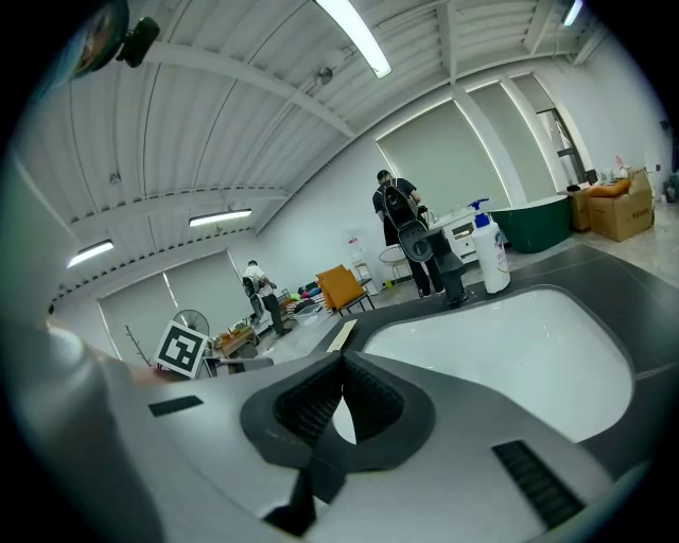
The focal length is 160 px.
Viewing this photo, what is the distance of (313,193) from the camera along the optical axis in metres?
3.232

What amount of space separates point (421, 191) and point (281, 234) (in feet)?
11.054

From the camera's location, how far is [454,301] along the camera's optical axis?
0.342 m

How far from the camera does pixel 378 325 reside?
0.457 meters

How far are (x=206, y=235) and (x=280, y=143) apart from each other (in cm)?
294.0

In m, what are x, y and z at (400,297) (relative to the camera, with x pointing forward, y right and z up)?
(2.373, 0.900, -0.399)

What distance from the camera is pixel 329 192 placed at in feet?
10.042

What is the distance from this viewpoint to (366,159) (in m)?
2.538

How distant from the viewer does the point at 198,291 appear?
3.083 m

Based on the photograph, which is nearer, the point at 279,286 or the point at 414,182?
the point at 414,182

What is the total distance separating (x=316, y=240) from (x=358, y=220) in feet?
3.560

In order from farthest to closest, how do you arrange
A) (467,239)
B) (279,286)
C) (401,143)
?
1. (279,286)
2. (401,143)
3. (467,239)

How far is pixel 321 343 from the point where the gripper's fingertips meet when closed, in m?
0.430

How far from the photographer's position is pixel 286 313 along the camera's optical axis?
13.126ft

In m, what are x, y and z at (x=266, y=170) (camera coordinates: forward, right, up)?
(2.397, -1.322, 1.786)

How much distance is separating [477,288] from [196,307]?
15.262 ft

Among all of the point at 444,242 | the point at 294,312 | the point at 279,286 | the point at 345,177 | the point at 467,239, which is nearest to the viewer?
the point at 444,242

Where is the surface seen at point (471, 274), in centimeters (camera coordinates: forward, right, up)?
(174.7, 167.4, -3.3)

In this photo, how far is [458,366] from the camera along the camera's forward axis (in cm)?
21.0

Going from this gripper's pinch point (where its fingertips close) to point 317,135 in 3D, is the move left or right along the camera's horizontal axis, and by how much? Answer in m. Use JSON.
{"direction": "left", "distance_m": 0.391}

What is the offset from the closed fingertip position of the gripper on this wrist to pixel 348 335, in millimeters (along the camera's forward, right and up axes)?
(377, 27, -148)

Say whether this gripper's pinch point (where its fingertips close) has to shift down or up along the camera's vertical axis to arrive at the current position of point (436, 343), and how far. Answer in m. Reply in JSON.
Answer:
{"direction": "down", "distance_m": 0.095}

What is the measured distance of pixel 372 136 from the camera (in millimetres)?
2344

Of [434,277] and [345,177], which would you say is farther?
[345,177]

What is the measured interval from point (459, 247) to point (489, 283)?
2.023 meters

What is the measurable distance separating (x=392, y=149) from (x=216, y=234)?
4439mm

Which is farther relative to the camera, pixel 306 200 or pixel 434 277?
pixel 306 200
